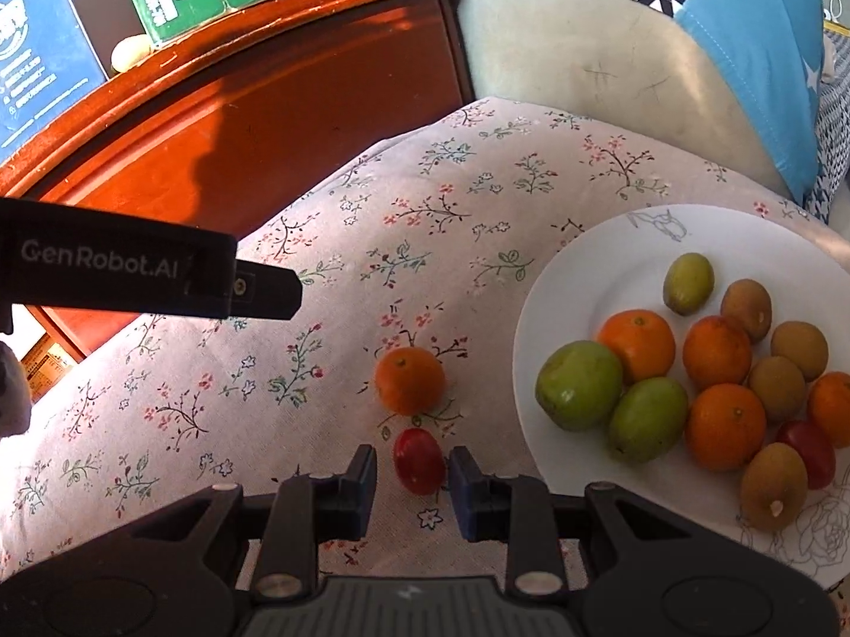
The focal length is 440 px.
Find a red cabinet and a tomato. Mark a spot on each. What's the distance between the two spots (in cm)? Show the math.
Red cabinet: at (272, 103), depth ≈ 29.7 cm
Tomato: at (418, 460), depth ≈ 16.3 cm
Offset in the image plane ≈ 26.1 cm
Depth offset = 29.7 − 16.3 = 13.4 cm
Distance = √(offset in the image plane² + depth offset²) = √(26.1² + 13.4²) = 29.3 cm
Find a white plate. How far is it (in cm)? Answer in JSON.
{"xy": [592, 263], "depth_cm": 20.3}
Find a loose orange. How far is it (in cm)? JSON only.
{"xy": [409, 380], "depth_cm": 18.2}
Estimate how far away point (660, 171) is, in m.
0.246
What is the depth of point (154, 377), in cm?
26.0
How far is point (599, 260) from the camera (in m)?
0.203
